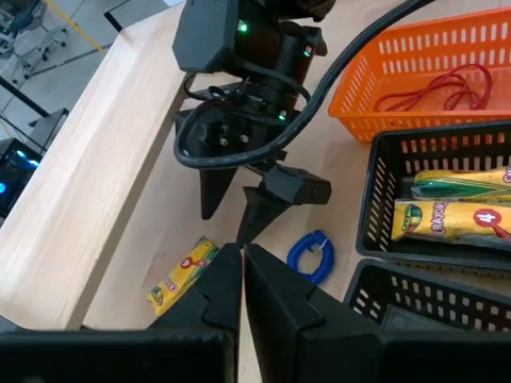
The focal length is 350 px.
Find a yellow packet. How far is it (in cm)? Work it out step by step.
Position in the image: (175, 285)
Endpoints: (153, 307), (213, 243)
Size in the image = sqrt((213 - 153)^2 + (307 - 243)^2) = 88 px
Real size: about 9.6 cm
Distance = focal length * real size / size in the image = 350 * 9.6 / 88 = 38.2 cm
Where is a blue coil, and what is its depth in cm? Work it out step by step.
Position in the image: (314, 238)
Endpoints: (298, 241), (329, 272)
Size in the image = sqrt((329 - 298)^2 + (272 - 241)^2) = 44 px
Real size: about 4.2 cm
Distance = focal length * real size / size in the image = 350 * 4.2 / 44 = 33.4 cm
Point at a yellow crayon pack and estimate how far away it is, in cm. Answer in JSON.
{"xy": [504, 227], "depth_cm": 23.0}
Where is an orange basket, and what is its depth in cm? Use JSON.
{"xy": [492, 38], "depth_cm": 30.3}
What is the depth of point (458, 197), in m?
0.262
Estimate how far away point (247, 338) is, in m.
0.318
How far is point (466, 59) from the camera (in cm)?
32.3
